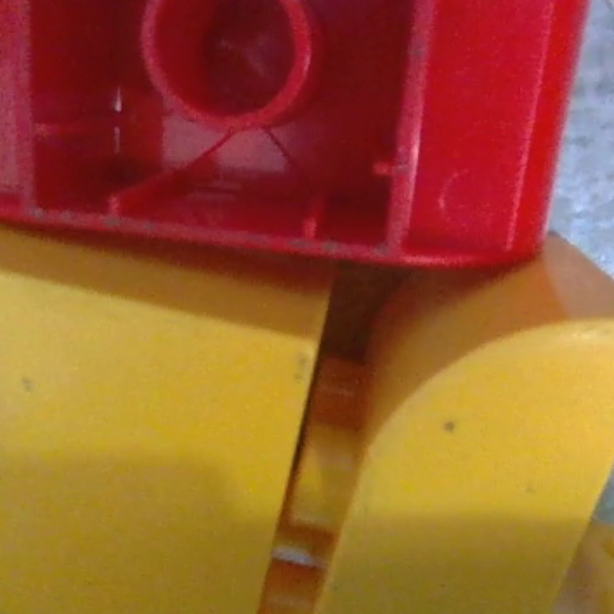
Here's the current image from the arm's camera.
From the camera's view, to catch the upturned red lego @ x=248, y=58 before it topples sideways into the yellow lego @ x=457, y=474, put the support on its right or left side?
Right.
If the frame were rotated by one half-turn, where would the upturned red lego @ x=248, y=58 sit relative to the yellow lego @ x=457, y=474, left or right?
Right.
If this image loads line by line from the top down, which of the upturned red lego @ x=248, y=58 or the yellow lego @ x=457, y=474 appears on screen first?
The upturned red lego.
